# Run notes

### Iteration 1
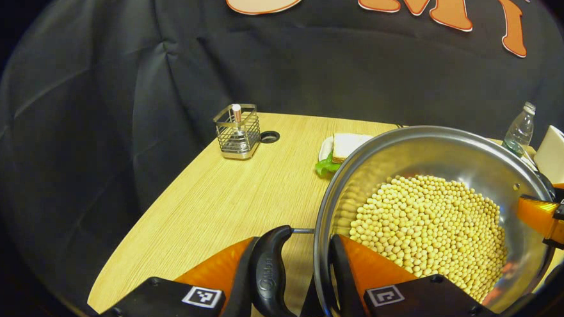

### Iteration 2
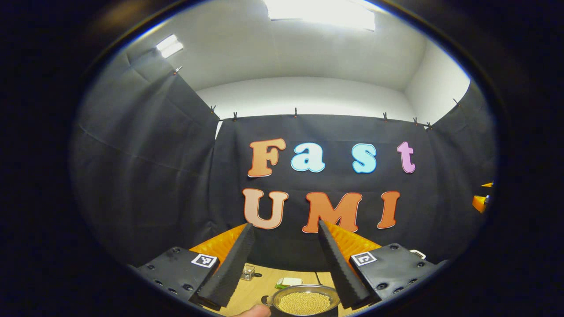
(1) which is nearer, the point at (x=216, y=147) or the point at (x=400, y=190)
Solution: The point at (x=400, y=190)
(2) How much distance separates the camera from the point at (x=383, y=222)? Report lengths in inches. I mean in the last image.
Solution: 22.4 inches
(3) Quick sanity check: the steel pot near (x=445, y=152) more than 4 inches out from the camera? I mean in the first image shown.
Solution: Yes
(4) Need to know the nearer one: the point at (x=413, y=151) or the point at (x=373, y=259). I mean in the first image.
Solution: The point at (x=373, y=259)
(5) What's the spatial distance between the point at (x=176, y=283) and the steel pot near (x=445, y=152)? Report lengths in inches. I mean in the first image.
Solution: 10.7 inches
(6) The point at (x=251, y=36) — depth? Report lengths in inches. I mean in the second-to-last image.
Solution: 20.7 inches
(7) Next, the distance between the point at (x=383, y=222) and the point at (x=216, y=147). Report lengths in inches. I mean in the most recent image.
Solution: 46.3 inches
